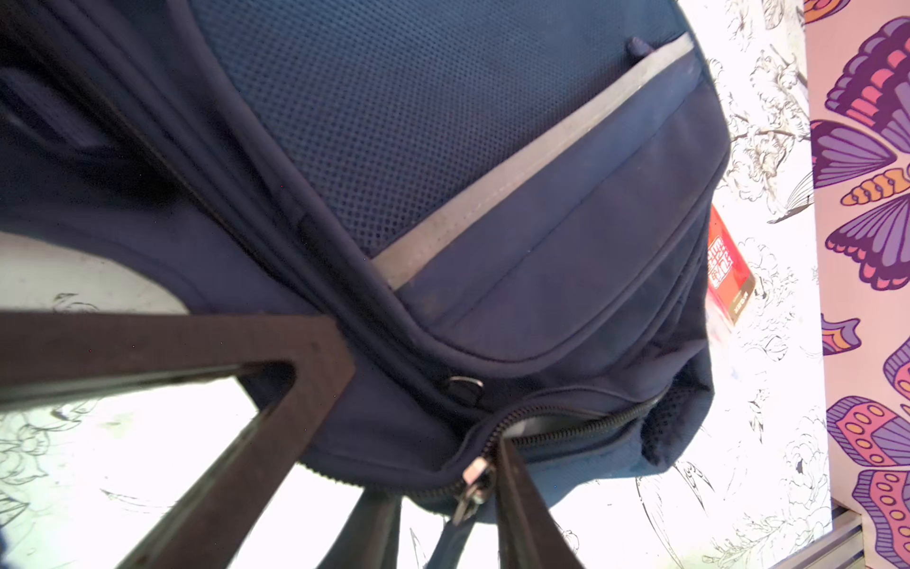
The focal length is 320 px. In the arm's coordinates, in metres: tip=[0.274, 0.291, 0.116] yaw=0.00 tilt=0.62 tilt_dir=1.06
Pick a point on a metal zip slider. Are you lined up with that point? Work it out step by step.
Metal zip slider: at (472, 476)
Spot straight below the gripper: (442, 460)
Error right in the image ~ 0.004 m
Error up in the image ~ 0.001 m
Image right, in the arm's axes = (cos(yaw), sin(yaw)) = (cos(0.00), sin(0.00)) = (1.000, 0.000)
Image up, in the arm's axes = (-sin(yaw), cos(yaw)) = (0.000, 1.000)
Move = error right * image right + error up * image up = 0.004 * (1.000, 0.000) + 0.001 * (0.000, 1.000) = (0.004, 0.001) m
Goal = tip + move = (0.274, 0.291) + (0.004, 0.001) = (0.278, 0.292) m
Distance to move = sqrt(0.004**2 + 0.001**2) = 0.004 m
Lined up (within 0.02 m)? 0.004 < 0.02, so yes
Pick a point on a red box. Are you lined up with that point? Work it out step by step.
Red box: at (729, 265)
Spot straight below the gripper: (442, 460)
Error right in the image ~ 0.334 m
Error up in the image ~ 0.076 m
Image right, in the arm's axes = (cos(yaw), sin(yaw)) = (cos(0.00), sin(0.00)) = (1.000, 0.000)
Image up, in the arm's axes = (-sin(yaw), cos(yaw)) = (0.000, 1.000)
Move = error right * image right + error up * image up = 0.334 * (1.000, 0.000) + 0.076 * (0.000, 1.000) = (0.334, 0.076) m
Goal = tip + move = (0.274, 0.291) + (0.334, 0.076) = (0.608, 0.367) m
Distance to move = sqrt(0.334**2 + 0.076**2) = 0.343 m
Lined up (within 0.02 m)? 0.343 >= 0.02, so no
